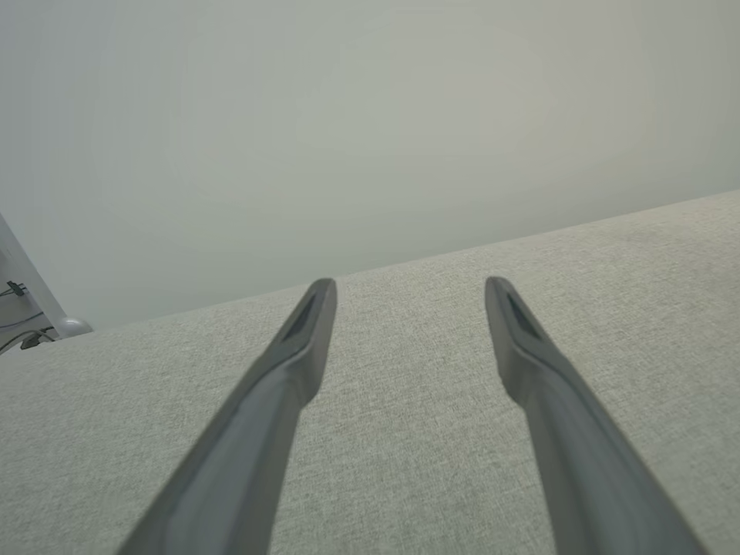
| depth order pixel (309,177) vs pixel (609,349) - farther | pixel (309,177) |
| estimated depth of the pale wall near (364,116) (cm) | 47 |
| the pale wall near (364,116) distance from pixel (309,177) (cm) | 11 |
| pixel (395,24) to pixel (663,190) dist (cm) | 51 |
| pixel (395,24) depth (from camera) (cm) | 42 |
